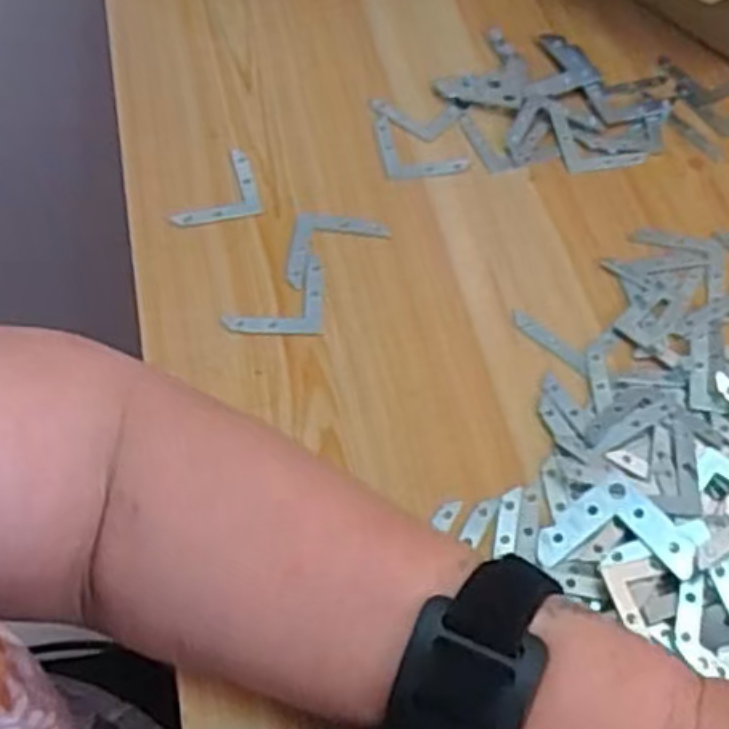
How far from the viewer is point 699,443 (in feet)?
1.229

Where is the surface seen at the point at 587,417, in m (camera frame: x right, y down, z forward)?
(0.090, 0.021, 0.384)

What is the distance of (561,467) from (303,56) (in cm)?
27.0

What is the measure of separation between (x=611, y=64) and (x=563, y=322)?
205mm

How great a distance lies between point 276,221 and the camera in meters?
0.440

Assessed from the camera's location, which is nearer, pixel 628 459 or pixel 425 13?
pixel 628 459

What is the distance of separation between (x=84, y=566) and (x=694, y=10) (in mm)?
412

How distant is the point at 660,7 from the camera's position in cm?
51.8

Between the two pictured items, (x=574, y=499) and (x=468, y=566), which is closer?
(x=468, y=566)

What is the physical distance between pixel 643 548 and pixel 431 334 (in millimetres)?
125

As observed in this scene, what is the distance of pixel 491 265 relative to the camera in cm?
42.8

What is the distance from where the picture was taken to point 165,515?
28.5 centimetres

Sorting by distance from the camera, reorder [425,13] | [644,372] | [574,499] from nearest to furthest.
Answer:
[574,499] → [644,372] → [425,13]

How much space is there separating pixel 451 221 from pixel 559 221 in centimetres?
5.2

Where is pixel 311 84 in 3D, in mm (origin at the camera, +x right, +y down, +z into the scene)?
(-28, -147, 497)

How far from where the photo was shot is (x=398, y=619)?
268 millimetres

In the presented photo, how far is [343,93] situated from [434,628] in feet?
1.035

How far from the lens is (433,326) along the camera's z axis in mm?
411

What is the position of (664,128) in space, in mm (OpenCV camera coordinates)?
(157, -123, 492)

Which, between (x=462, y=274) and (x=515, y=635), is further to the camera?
(x=462, y=274)

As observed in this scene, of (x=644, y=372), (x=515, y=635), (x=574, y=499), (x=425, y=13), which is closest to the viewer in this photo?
(x=515, y=635)

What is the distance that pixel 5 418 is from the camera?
0.866ft

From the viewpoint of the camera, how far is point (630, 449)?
0.373 meters
